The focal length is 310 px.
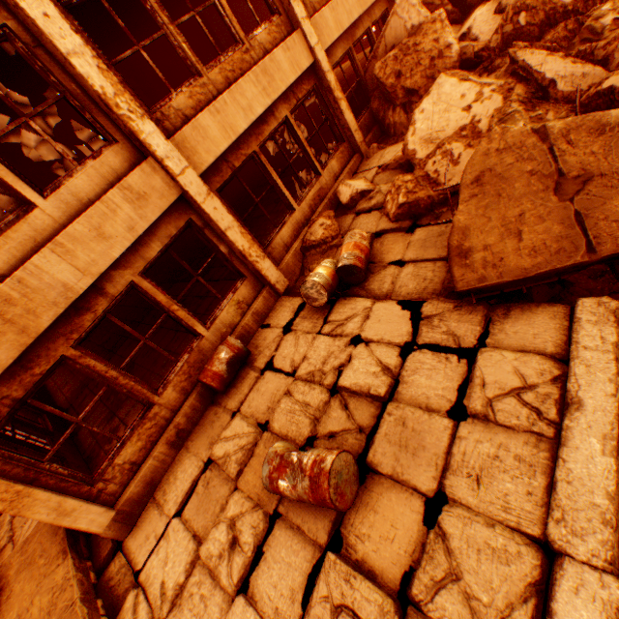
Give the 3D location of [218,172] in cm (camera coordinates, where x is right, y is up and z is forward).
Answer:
(-173, 259, 586)

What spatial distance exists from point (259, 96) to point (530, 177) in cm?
530

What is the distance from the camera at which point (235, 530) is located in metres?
3.82

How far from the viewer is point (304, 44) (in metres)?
7.12

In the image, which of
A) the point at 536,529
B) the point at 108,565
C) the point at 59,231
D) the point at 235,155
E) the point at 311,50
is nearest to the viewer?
the point at 536,529

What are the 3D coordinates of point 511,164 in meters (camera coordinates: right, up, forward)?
(2.46, 1.77, 3.78)

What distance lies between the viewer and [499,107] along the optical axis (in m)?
5.41

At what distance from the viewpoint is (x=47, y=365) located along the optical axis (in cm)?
420

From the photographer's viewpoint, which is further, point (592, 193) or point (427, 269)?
point (427, 269)

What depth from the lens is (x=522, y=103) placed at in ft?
17.2

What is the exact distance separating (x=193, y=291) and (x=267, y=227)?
9.19 ft

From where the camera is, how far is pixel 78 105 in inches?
172

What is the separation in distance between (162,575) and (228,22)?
917 cm

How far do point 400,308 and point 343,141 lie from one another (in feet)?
19.6

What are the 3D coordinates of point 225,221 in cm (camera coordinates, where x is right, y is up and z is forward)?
(-157, 164, 580)

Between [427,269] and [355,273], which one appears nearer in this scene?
[427,269]

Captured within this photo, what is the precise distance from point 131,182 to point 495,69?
7.16m

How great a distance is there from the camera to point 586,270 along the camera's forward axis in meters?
3.72

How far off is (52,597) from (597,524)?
6.30 metres

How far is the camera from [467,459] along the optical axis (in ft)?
9.78

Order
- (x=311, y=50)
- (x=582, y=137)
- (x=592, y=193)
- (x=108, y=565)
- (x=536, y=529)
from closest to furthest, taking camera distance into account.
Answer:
1. (x=536, y=529)
2. (x=592, y=193)
3. (x=582, y=137)
4. (x=108, y=565)
5. (x=311, y=50)

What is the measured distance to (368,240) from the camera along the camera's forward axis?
5.82 meters

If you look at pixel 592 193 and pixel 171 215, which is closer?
pixel 592 193
